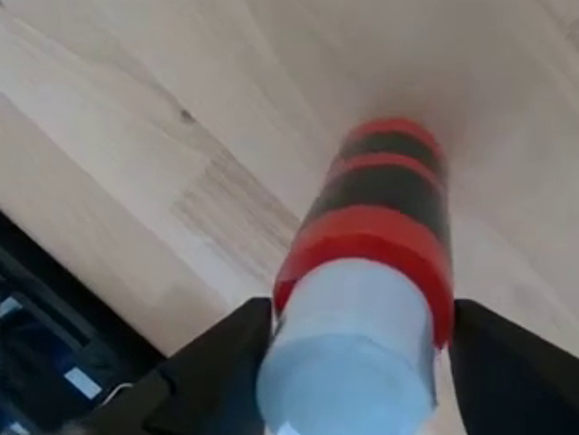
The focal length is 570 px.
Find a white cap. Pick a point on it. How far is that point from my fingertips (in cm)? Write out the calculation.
Where the fingertips would meet: pixel (368, 323), depth ≈ 10.9 cm
White cap: pixel (345, 373), depth ≈ 8.5 cm
Forward = object depth - fingertip depth = 8.5 - 10.9 = -2.4 cm
Right of the fingertips ≈ -0.6 cm
Down from the fingertips ≈ 0.4 cm
Total distance = sqrt(forward^2 + right^2 + down^2) = sqrt((-2.4)^2 + (-0.6)^2 + 0.4^2) = 2.5 cm
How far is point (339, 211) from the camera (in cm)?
11.0
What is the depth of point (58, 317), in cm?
23.3
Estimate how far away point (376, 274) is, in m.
0.096
